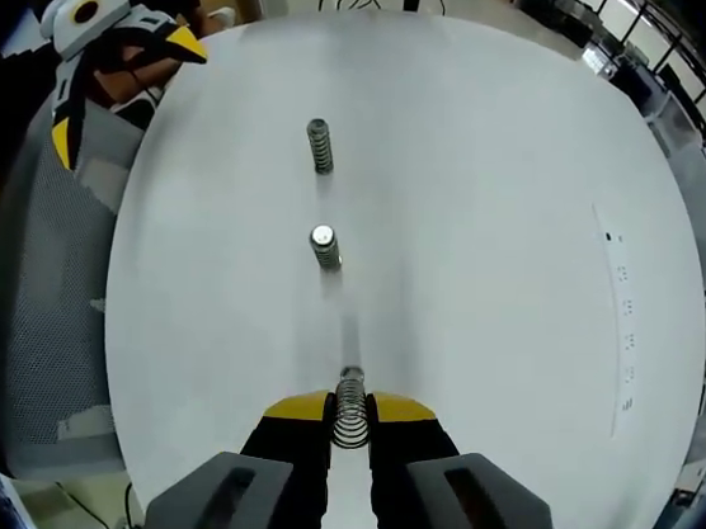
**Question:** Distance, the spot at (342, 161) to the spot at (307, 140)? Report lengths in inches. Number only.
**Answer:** 1.7

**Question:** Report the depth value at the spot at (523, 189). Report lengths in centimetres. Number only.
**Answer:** 22.8

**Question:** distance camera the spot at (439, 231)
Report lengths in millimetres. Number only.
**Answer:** 214

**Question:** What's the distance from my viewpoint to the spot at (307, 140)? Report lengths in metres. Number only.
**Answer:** 0.239

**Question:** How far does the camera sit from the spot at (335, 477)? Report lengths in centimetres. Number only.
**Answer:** 16.1

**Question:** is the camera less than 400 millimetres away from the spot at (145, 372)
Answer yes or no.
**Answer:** yes

